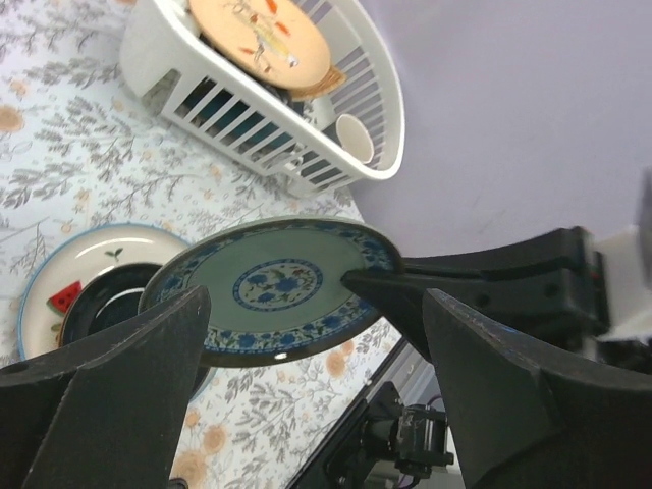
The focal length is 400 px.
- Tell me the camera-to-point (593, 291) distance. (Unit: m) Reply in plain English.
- Looking through the camera, point (593, 291) is about 0.184 m away.
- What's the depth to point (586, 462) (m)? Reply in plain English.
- From where the picture was taken, point (586, 462) is about 0.062 m away.
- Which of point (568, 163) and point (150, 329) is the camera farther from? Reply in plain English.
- Given point (568, 163) and point (150, 329), the farther one from the lens is point (568, 163).
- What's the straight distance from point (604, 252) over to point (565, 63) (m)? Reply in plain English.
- distance from point (604, 252) to point (565, 63) is roughly 0.449 m
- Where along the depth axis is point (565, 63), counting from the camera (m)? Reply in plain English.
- Relative to the camera, point (565, 63) sits at a depth of 0.524 m.
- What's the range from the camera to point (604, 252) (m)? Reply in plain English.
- Point (604, 252) lies at roughly 0.199 m from the camera.
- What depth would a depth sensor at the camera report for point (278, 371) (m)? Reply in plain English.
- The camera sees point (278, 371) at a depth of 0.542 m.
